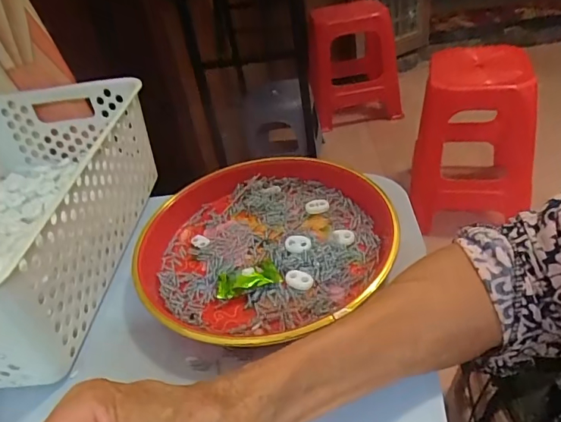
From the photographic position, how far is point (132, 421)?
19.0 centimetres

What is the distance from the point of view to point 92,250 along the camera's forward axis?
0.37m

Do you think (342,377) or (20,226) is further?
(20,226)

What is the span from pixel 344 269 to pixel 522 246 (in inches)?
5.13

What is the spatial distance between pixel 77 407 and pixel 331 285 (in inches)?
8.13

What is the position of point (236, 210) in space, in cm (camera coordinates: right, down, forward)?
(-4.5, 0.0, 45.1)

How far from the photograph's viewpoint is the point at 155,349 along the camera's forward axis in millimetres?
338

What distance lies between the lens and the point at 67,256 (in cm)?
33.0

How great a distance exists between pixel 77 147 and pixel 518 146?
1.23 meters

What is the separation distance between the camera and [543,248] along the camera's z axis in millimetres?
282

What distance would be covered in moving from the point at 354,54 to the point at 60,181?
2179mm

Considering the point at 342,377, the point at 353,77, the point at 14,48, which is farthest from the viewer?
the point at 353,77

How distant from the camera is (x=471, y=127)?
1.55 m

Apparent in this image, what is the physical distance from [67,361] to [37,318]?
0.05 m

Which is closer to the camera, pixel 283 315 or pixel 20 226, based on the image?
pixel 283 315

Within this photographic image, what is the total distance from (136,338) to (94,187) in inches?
5.04

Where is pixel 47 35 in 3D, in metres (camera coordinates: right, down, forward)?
(-0.247, -0.186, 0.475)

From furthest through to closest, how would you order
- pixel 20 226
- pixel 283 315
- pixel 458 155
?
pixel 458 155
pixel 20 226
pixel 283 315

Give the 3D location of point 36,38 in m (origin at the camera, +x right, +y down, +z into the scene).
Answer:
(-0.257, -0.181, 0.471)

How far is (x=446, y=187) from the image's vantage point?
141.2cm

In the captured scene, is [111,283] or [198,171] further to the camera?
[198,171]

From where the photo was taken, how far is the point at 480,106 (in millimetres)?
1263

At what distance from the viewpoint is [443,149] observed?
1590 millimetres
